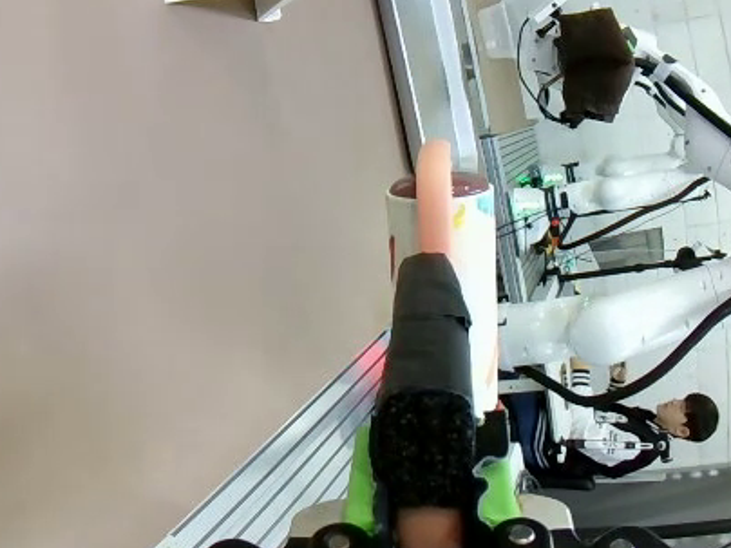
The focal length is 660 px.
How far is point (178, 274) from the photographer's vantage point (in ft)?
1.40

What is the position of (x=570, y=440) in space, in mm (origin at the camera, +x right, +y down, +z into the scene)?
(867, 711, 2641)

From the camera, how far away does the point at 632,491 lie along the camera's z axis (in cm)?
407.0

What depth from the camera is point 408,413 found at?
0.12m

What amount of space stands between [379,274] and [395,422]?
60.5 centimetres

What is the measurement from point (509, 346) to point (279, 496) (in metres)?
0.66

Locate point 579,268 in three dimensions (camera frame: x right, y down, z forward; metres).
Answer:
(1.004, -0.021, 2.972)

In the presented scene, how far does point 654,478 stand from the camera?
13.384 ft

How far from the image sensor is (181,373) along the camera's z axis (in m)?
0.42

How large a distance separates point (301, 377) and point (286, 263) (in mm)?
98

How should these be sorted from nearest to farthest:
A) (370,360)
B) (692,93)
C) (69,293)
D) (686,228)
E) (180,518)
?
(69,293), (180,518), (370,360), (692,93), (686,228)

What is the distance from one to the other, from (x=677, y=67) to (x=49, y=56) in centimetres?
104.9

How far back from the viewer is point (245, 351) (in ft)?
1.59

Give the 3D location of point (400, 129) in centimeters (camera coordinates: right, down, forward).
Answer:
(4.6, -18.8, 83.9)

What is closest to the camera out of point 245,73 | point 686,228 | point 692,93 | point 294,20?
point 245,73

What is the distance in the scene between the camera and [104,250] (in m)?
0.36

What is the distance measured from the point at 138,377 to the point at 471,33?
1.96 metres

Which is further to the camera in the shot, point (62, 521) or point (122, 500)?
point (122, 500)

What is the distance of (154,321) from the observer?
400 millimetres

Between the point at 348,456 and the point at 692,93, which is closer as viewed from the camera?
the point at 348,456

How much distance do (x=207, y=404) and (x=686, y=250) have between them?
99.94 inches

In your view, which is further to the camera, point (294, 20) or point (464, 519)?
point (294, 20)

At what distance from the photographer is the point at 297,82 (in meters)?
0.60
